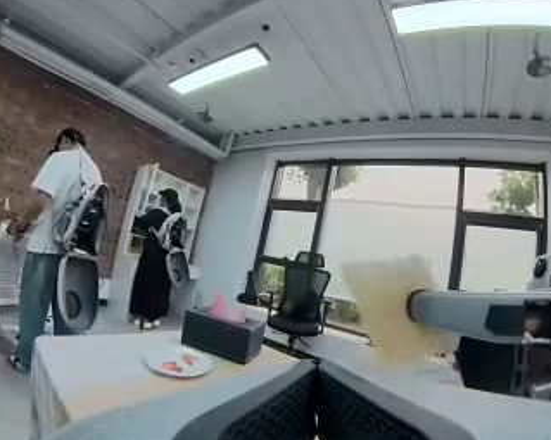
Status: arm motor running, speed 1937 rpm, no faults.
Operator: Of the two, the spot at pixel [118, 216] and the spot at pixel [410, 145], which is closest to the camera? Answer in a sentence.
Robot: In this photo, of the spot at pixel [118, 216] and the spot at pixel [410, 145], the one closer to the camera is the spot at pixel [410, 145].
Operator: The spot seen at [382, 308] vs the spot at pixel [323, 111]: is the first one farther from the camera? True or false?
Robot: false
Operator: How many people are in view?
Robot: There are two people in view.
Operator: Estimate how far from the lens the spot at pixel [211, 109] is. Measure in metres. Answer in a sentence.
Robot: Measured from the camera, the spot at pixel [211, 109] is 3.70 m away.
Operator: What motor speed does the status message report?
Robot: The reported motor speed is 1937 rpm.
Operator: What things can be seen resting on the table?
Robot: A white plate with small red pieces on it and a dark box with pink tissue sticking out are on the table.
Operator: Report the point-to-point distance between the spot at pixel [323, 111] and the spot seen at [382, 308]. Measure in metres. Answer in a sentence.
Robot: The straight-line distance between the spot at pixel [323, 111] and the spot seen at [382, 308] is 3.31 m.
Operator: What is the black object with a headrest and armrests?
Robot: An office chair
